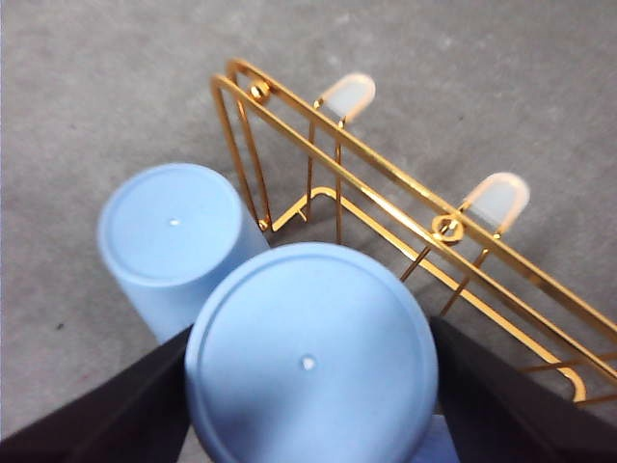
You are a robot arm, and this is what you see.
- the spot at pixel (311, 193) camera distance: 34.3 centimeters
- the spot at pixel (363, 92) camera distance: 20.1 centimeters
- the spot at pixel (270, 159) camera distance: 36.0 centimeters
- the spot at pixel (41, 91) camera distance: 40.2 centimeters
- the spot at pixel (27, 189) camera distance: 35.8 centimeters
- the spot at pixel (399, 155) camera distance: 35.5 centimeters
